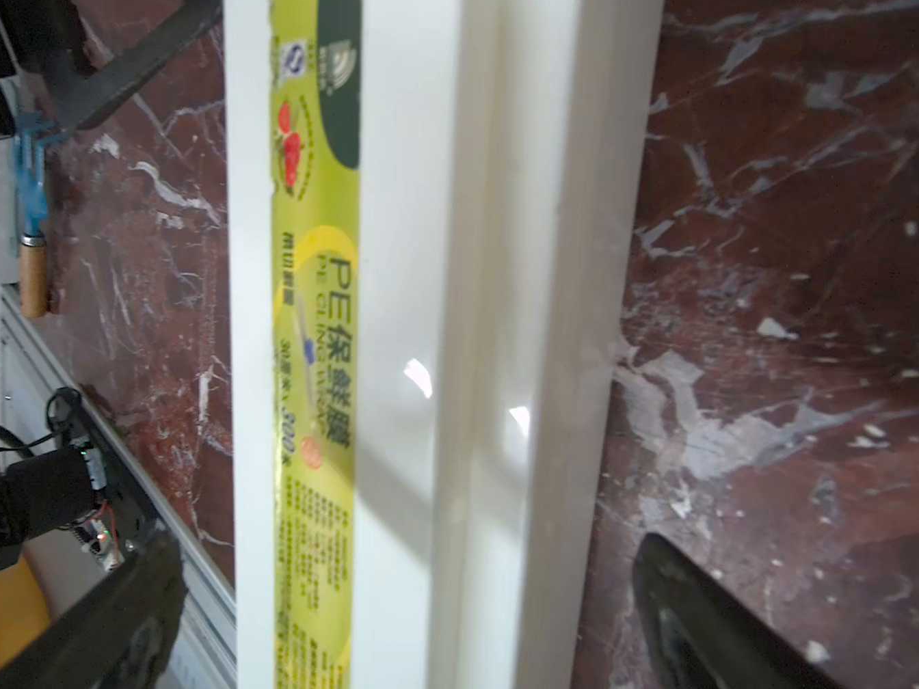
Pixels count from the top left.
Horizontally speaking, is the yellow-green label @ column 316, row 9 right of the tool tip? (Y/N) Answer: N.
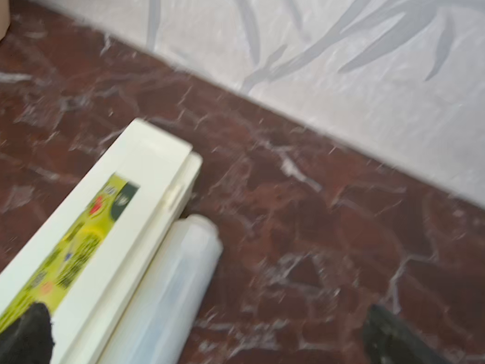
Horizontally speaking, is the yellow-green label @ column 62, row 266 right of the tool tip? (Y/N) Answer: N.
